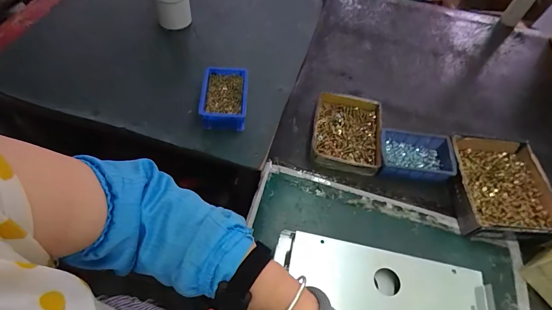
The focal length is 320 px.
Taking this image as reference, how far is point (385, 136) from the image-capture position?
696 millimetres

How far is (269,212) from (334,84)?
39.2cm

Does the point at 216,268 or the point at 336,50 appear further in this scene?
the point at 336,50

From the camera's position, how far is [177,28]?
2.881 ft

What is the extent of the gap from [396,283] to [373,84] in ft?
1.77

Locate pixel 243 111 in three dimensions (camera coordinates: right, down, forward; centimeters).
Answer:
(-6.9, -9.1, 67.9)

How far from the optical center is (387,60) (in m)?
0.90

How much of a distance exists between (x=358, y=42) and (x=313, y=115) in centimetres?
32.8

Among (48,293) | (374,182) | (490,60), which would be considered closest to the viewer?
(48,293)

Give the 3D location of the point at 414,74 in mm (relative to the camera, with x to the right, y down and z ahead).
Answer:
(384, -225, 916)

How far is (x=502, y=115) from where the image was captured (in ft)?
2.61

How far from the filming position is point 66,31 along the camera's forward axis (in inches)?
34.64

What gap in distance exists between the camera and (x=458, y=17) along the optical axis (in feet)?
3.48

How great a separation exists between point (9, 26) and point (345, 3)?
3.176ft

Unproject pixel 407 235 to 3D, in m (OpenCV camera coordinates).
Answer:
(0.244, 0.151, 0.611)

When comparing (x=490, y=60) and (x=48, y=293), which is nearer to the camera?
(x=48, y=293)

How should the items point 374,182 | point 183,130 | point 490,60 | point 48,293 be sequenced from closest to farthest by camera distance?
point 48,293, point 374,182, point 183,130, point 490,60

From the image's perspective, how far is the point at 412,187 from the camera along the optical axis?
2.155 ft

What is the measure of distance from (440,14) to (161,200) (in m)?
1.11

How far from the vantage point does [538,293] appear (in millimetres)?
574

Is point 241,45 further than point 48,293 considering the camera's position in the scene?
Yes

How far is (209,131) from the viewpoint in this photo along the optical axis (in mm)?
719

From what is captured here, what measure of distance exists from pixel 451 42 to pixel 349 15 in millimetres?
312
